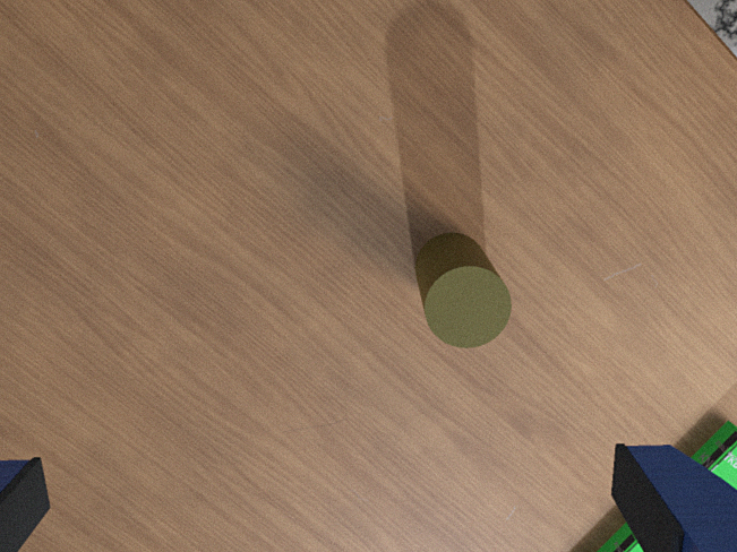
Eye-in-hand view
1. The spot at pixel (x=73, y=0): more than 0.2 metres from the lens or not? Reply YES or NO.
YES
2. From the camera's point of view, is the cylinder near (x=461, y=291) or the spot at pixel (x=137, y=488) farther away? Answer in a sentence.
It's the spot at pixel (x=137, y=488).
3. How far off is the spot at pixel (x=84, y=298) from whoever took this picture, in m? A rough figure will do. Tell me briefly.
0.35 metres or so.
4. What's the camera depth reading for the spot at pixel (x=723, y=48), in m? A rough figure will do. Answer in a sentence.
The spot at pixel (x=723, y=48) sits about 0.32 metres away.
